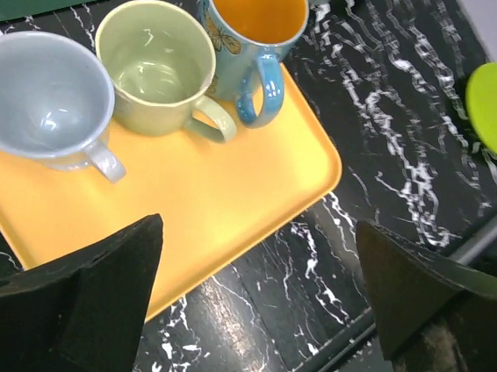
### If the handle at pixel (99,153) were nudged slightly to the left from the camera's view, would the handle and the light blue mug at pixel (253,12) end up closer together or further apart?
Further apart

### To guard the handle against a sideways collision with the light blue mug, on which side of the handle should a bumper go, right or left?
Right

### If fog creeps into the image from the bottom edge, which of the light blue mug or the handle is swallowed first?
The handle

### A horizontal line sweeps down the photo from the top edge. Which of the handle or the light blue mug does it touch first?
The light blue mug

